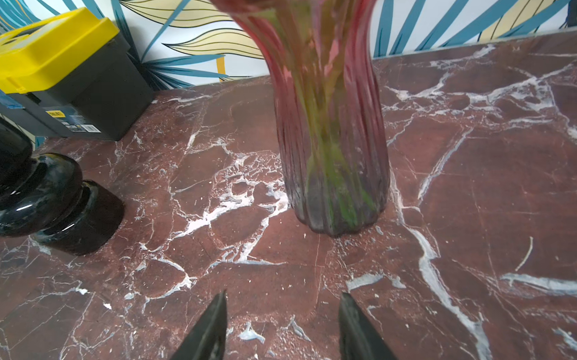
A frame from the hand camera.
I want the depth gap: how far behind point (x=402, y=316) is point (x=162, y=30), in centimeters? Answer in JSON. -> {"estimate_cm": 26}
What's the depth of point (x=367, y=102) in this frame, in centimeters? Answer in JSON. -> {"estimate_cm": 14}
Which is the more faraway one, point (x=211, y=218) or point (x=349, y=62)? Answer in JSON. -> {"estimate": "point (x=211, y=218)"}
